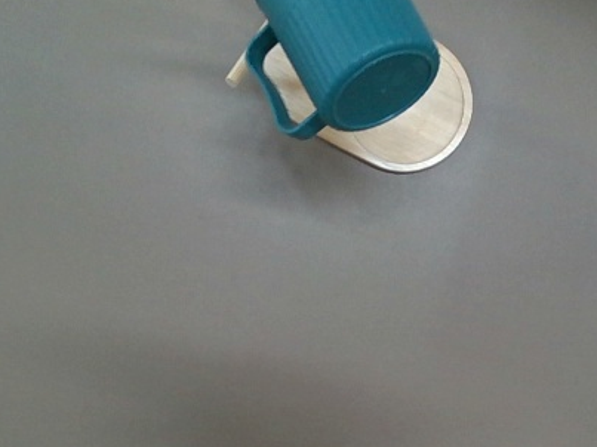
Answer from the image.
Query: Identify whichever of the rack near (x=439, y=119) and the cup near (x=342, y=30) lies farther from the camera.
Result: The rack is the farther one.
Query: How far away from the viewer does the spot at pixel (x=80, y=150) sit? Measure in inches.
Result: It's 23.4 in away.
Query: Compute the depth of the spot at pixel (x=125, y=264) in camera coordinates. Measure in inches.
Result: About 23.3 in from the camera.
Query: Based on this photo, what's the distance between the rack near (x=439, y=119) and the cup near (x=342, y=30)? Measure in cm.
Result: Just about 28.8 cm.
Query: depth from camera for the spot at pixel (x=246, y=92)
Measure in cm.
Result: Roughly 59.2 cm from the viewpoint.
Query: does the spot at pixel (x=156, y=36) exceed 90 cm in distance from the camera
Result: no
